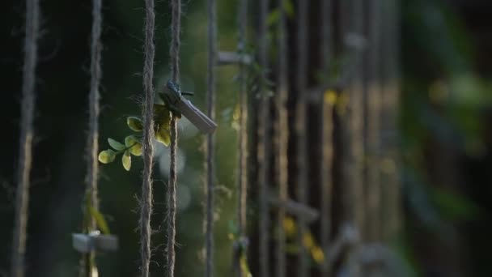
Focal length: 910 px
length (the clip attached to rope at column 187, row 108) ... 6.5 cm
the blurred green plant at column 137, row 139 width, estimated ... 4.7 cm
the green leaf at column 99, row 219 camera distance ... 93.7 cm
